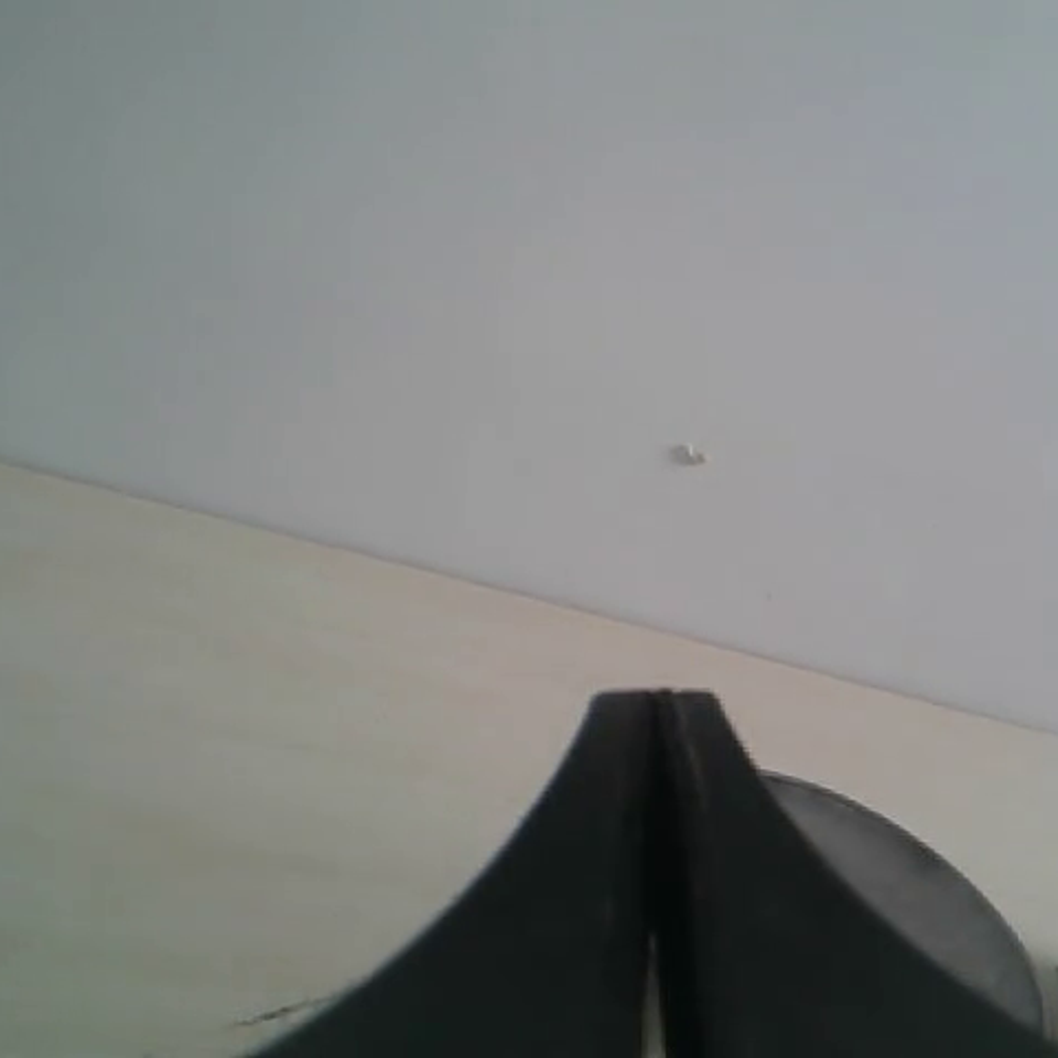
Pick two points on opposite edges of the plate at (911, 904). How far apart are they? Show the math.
Actual size ~ 16.3 cm
Edges: (772, 771), (1041, 995)
Size in the image = sqrt((1041 - 772)**2 + (995 - 771)**2) = 350 px
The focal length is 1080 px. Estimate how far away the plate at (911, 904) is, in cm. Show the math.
Distance from the camera = focal length * actual size / size in the image = 1080 * 16.3 / 350 = 50.3 cm
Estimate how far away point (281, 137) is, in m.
0.593
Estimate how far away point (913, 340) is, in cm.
66.4
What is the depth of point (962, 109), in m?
0.611
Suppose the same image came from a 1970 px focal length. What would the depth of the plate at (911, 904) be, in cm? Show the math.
Distance from the camera = focal length * actual size / size in the image = 1970 * 16.3 / 350 = 91.7 cm
